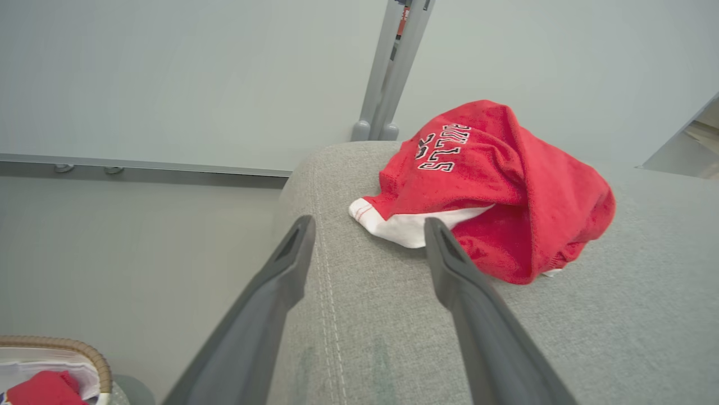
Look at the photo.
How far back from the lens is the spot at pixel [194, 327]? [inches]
18.0 inches.
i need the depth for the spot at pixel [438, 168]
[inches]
8.3 inches.
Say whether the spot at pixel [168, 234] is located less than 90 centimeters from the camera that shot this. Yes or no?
Yes.
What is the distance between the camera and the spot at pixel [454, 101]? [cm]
62.1 centimeters.
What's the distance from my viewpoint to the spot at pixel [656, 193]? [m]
0.387 meters.
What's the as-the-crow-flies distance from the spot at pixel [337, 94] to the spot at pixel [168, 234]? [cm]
45.5 centimeters.
